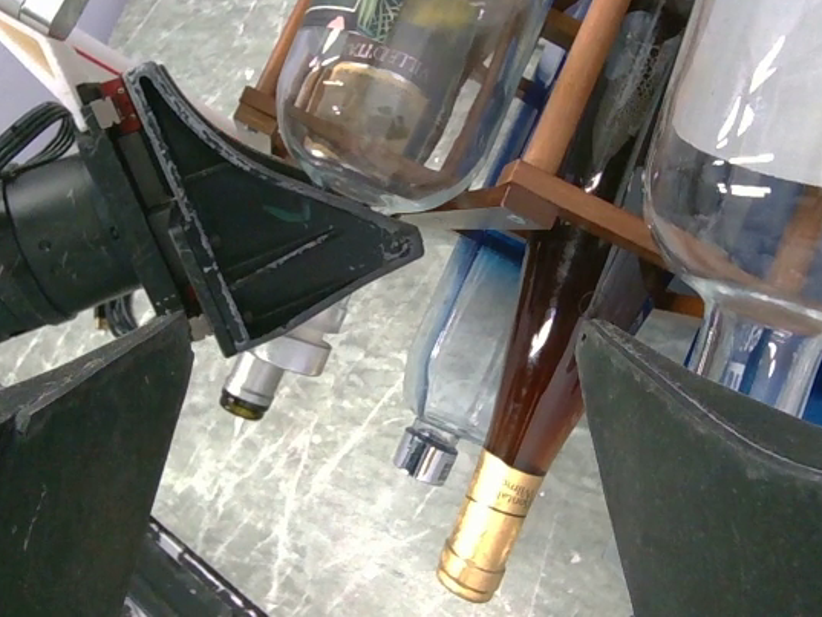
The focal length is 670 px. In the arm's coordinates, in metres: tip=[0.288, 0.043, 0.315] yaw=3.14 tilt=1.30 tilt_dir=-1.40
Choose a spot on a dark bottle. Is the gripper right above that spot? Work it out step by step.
Dark bottle: pixel (541, 401)
Spot straight below the gripper: (673, 439)
Offset right in the image ~ -0.023 m
Offset up in the image ~ 0.005 m
Image right, in the arm's axes = (cos(yaw), sin(yaw)) = (cos(3.14), sin(3.14)) = (-1.000, 0.002)
Image up, in the arm's axes = (-sin(yaw), cos(yaw)) = (-0.002, -1.000)
Move = offset right * image right + offset up * image up = -0.023 * (-1.000, 0.002) + 0.005 * (-0.002, -1.000) = (0.023, -0.005) m
Goal = tip + move = (0.288, 0.043) + (0.023, -0.005) = (0.311, 0.038) m
Length of the move = sqrt(0.023**2 + (-0.005)**2) = 0.024 m
Lined up (within 0.02 m)? 0.024 >= 0.02, so no
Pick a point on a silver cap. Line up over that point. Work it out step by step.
Silver cap: pixel (429, 452)
Spot straight below the gripper: (673, 439)
Offset right in the image ~ -0.119 m
Offset up in the image ~ -0.008 m
Image right, in the arm's axes = (cos(yaw), sin(yaw)) = (cos(3.14), sin(3.14)) = (-1.000, 0.002)
Image up, in the arm's axes = (-sin(yaw), cos(yaw)) = (-0.002, -1.000)
Move = offset right * image right + offset up * image up = -0.119 * (-1.000, 0.002) + (-0.008) * (-0.002, -1.000) = (0.119, 0.008) m
Goal = tip + move = (0.288, 0.043) + (0.119, 0.008) = (0.407, 0.051) m
Length of the move = sqrt(0.119**2 + 0.008**2) = 0.119 m
Already lined up (within 0.02 m)? 0.119 >= 0.02, so no
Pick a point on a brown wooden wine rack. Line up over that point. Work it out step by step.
Brown wooden wine rack: pixel (531, 199)
Spot straight below the gripper: (673, 439)
Offset right in the image ~ 0.010 m (measured in the arm's xy plane; from this camera angle, the point appears left of the landing spot)
Offset up in the image ~ 0.060 m
Image right, in the arm's axes = (cos(yaw), sin(yaw)) = (cos(3.14), sin(3.14)) = (-1.000, 0.002)
Image up, in the arm's axes = (-sin(yaw), cos(yaw)) = (-0.002, -1.000)
Move = offset right * image right + offset up * image up = 0.010 * (-1.000, 0.002) + 0.060 * (-0.002, -1.000) = (-0.010, -0.060) m
Goal = tip + move = (0.288, 0.043) + (-0.010, -0.060) = (0.278, -0.017) m
Length of the move = sqrt((-0.010)**2 + (-0.060)**2) = 0.061 m
Already lined up (within 0.02 m)? 0.061 >= 0.02, so no
